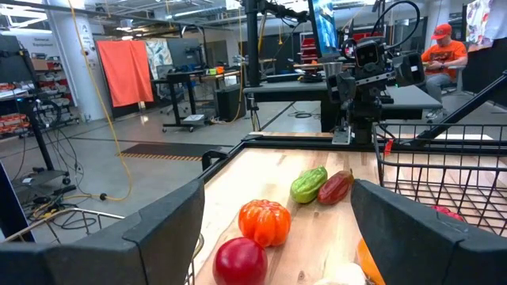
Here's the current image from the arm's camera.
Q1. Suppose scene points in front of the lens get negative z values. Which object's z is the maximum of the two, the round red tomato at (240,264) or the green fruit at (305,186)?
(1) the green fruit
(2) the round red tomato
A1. (2) the round red tomato

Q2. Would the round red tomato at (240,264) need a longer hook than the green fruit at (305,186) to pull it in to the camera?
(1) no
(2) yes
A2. (1) no

